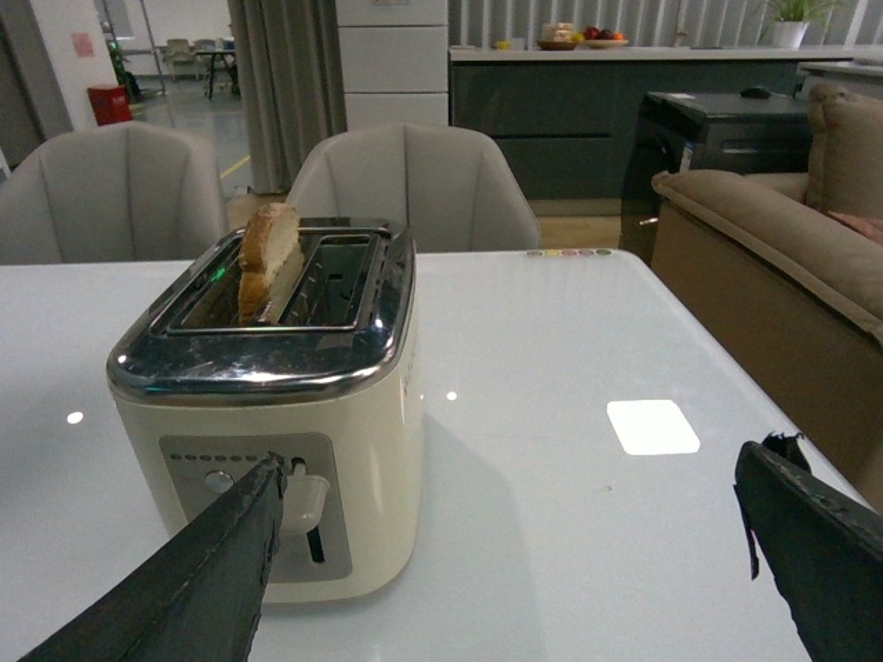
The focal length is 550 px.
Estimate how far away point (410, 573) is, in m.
0.38
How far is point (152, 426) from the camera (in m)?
0.25
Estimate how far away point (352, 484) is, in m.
0.28
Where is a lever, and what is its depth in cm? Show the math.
Location: (304, 499)
Endpoints: (298, 534), (309, 475)
Apparent size = √((309 − 298)² + (534 − 475)²) = 60 px
True size ≈ 2.8 cm
Distance from the camera = focal length × true size / apparent size = 550 × 2.8 / 60 = 25.7 cm
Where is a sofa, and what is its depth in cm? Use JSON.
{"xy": [774, 250], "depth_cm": 118.2}
